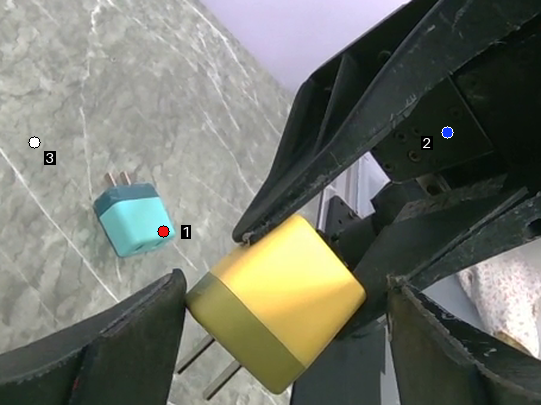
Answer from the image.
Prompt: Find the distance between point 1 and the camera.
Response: It's about 341 millimetres away.

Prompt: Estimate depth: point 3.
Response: I'd say 336 millimetres.

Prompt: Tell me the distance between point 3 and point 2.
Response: Just about 283 millimetres.

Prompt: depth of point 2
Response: Around 171 millimetres.

